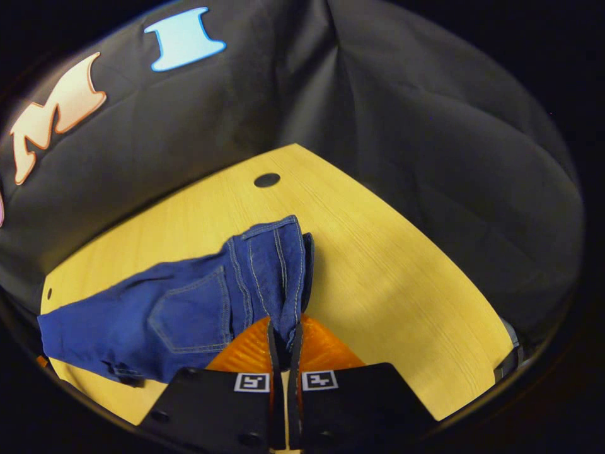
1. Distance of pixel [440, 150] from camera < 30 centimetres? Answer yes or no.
no
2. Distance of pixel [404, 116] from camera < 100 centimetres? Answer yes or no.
yes
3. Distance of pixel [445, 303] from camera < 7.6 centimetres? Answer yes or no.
no
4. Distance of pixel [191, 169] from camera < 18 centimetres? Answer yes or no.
no
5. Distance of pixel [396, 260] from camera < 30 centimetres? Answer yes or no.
yes
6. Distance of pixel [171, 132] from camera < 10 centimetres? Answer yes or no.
no
